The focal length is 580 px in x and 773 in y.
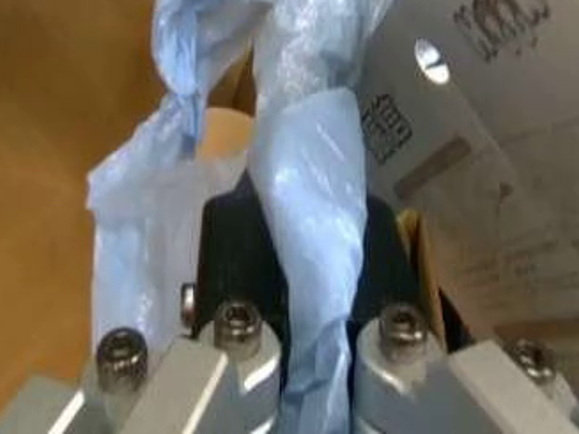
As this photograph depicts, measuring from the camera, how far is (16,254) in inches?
33.25

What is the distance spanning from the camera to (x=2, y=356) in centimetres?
78.0

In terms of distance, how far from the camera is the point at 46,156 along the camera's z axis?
0.934 meters

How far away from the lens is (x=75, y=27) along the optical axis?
3.507 ft

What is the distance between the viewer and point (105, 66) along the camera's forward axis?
1066 mm

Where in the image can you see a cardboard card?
[563, 163]

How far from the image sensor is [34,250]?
0.861 metres

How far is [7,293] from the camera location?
0.816 metres

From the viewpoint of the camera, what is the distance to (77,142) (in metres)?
0.970
